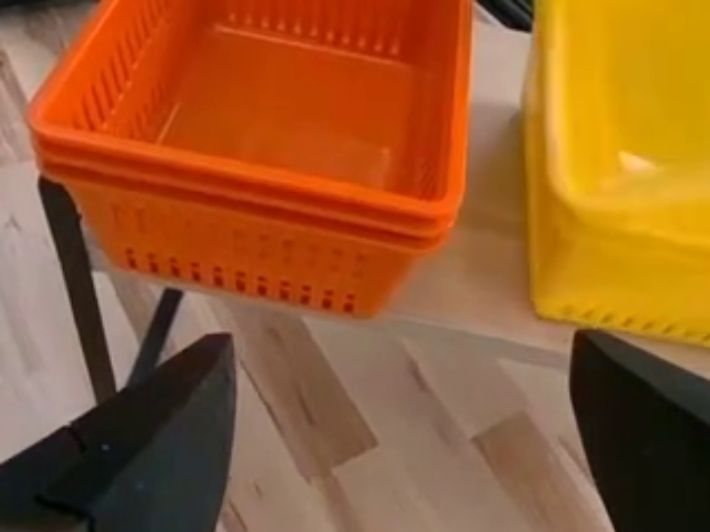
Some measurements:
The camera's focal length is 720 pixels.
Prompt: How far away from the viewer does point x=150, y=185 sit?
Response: About 0.191 m.

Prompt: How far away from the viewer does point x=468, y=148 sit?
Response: About 0.316 m.

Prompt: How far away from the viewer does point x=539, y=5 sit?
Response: About 0.274 m.

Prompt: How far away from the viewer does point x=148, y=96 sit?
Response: About 0.255 m.

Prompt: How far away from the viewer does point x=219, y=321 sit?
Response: About 0.417 m.

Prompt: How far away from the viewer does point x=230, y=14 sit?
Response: About 0.313 m.

